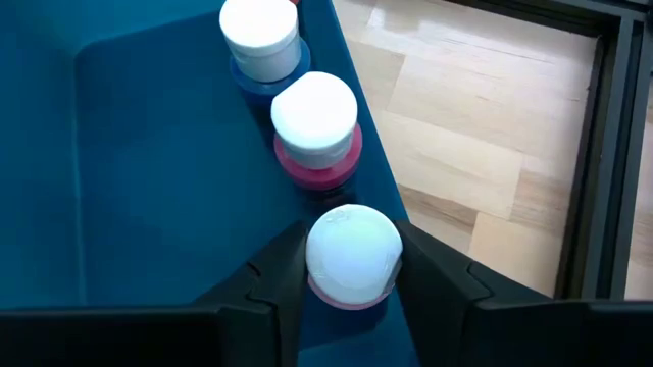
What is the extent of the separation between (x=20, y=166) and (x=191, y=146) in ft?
0.28

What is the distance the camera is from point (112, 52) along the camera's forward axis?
23.5 cm

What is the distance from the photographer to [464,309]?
6.3 centimetres

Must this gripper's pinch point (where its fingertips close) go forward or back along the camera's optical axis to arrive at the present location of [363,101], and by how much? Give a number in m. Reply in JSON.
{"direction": "forward", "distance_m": 0.033}

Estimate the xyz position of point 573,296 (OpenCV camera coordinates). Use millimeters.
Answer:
(128, 59, 169)

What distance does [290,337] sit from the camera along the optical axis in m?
0.07

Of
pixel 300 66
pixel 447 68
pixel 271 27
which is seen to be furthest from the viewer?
pixel 447 68

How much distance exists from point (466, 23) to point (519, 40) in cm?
3.6

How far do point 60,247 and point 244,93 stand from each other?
5.70 inches

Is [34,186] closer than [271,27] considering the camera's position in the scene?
No

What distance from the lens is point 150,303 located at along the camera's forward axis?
0.19 metres

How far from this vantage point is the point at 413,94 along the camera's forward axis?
0.703ft

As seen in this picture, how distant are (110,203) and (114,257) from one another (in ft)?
0.11

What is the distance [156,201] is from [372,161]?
142 millimetres

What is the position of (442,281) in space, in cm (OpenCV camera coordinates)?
(2.5, 2.2, 7.1)

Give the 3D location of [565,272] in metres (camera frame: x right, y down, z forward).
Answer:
(0.130, 0.050, 0.177)

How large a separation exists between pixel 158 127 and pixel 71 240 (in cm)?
8.4

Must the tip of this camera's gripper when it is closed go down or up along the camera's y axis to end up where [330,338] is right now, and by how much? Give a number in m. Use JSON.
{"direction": "down", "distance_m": 0.065}

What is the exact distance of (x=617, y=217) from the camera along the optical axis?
0.564 feet

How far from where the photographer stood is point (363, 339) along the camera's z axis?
0.17m

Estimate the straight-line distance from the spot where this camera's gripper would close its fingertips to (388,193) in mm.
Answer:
30

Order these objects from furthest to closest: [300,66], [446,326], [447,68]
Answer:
1. [447,68]
2. [300,66]
3. [446,326]

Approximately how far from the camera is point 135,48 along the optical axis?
23.5 cm

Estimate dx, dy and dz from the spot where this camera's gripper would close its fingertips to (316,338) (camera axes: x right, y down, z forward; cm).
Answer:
(-1.5, 6.5, 6.5)

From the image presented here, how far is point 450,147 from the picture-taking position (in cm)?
20.3

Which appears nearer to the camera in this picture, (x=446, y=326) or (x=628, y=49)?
(x=446, y=326)
